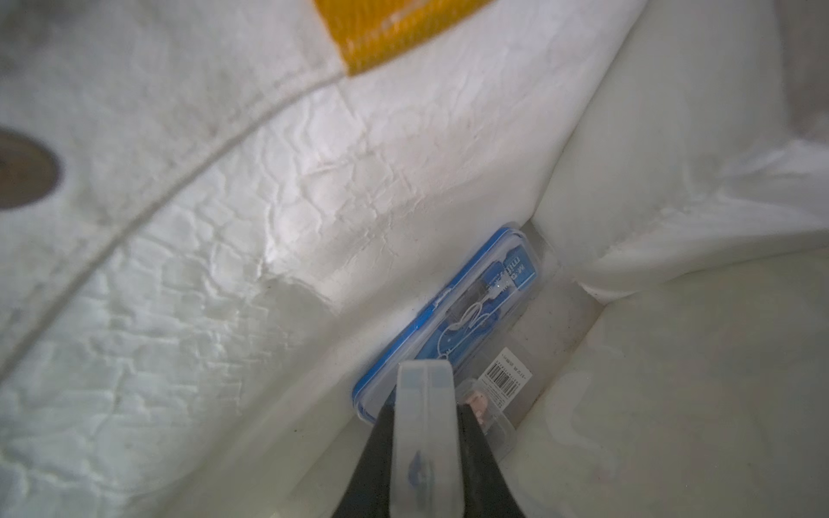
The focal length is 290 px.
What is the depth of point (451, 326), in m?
0.18
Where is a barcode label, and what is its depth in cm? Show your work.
Pixel: (507, 374)
Endpoints: (489, 395), (519, 361)
Size in pixels = √((519 − 489)² + (395 − 361)²) = 45 px
True size ≈ 3.0 cm
Distance = focal length × true size / size in pixels = 290 × 3.0 / 45 = 19.3 cm
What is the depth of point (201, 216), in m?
0.05
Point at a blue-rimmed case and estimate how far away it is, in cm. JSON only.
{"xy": [450, 328], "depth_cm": 17.7}
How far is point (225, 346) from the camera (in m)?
0.07
